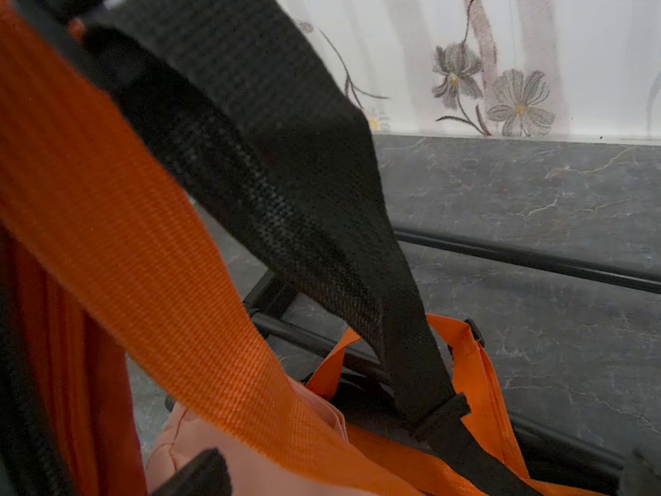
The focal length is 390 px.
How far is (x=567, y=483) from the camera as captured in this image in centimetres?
26.1

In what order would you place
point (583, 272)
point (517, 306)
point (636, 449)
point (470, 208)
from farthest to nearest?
point (470, 208) > point (517, 306) > point (583, 272) > point (636, 449)

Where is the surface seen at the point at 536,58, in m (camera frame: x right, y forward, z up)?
(0.280, 0.491, 0.241)

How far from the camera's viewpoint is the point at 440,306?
424 mm

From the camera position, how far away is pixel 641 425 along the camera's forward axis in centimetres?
26.3

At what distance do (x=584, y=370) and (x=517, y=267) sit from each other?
0.13 m

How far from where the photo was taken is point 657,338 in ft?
0.96

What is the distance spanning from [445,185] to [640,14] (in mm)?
297

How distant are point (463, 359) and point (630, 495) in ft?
0.86

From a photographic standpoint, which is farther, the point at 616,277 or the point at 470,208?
the point at 470,208

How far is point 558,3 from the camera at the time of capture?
432 mm

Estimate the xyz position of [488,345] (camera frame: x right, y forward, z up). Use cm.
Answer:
(15.8, 36.7, -9.0)

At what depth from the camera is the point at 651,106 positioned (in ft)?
1.43

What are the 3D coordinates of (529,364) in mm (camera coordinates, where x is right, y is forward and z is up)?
(185, 336, -101)

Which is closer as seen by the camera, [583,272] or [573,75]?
[583,272]

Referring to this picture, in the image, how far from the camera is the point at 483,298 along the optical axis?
0.40 meters

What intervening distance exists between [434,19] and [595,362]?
473 millimetres

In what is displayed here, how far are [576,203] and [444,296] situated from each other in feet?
0.63

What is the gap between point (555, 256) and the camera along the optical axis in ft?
1.20

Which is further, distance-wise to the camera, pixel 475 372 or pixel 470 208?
pixel 470 208

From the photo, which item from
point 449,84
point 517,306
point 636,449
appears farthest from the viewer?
point 449,84

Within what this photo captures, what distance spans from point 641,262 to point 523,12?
326mm

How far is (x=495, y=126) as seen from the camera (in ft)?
1.96
